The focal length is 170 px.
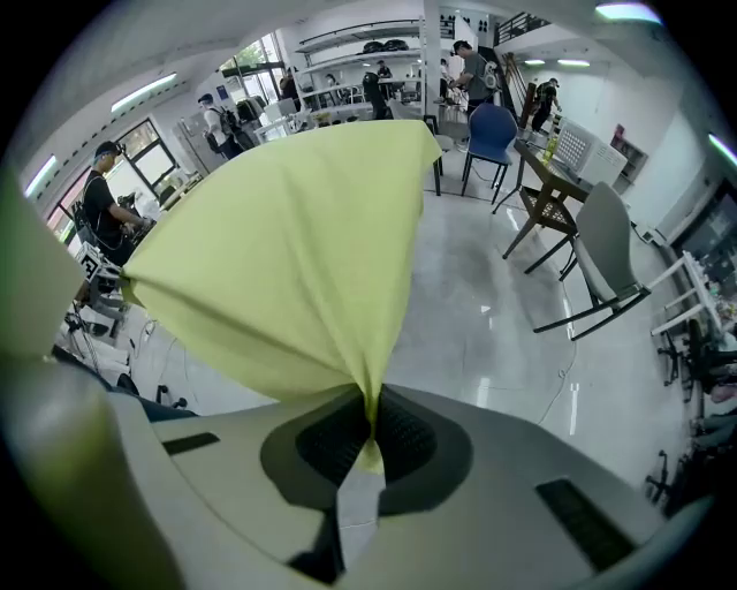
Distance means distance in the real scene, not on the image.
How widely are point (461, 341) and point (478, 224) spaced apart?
1.37 m

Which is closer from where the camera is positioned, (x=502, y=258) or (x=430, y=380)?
(x=430, y=380)

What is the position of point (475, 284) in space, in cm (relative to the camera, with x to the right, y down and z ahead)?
(95.0, -13.7, 139.5)

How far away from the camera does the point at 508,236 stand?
157.4 centimetres

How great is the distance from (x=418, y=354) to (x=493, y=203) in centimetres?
215.8

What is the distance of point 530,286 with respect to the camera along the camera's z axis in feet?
4.27

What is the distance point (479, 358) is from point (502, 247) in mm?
1208

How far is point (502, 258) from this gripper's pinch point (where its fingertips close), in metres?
1.98

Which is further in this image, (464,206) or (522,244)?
(464,206)

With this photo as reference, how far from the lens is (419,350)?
4.020 ft

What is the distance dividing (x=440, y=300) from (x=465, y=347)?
42.0 cm

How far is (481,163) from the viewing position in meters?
2.36

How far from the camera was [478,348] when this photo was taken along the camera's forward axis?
116.3 cm

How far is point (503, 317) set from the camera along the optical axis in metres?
1.23

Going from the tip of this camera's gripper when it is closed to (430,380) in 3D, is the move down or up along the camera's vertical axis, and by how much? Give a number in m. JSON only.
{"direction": "down", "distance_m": 0.510}

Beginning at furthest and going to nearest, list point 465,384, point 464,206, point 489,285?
1. point 464,206
2. point 489,285
3. point 465,384

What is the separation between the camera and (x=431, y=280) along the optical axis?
57.71 inches

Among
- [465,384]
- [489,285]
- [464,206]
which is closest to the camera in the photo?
[465,384]

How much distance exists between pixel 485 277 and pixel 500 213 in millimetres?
1085

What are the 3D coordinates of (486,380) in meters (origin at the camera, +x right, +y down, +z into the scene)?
(0.859, 0.580, 1.053)

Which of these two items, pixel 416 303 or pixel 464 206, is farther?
pixel 464 206

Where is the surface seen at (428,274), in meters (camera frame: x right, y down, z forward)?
(0.552, -0.219, 1.494)

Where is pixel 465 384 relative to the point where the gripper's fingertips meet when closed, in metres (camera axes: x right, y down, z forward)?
(0.704, 0.539, 0.965)

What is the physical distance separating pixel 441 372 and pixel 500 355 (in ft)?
1.61

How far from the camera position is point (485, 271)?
1.43 metres

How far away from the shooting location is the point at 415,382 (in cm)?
113.6
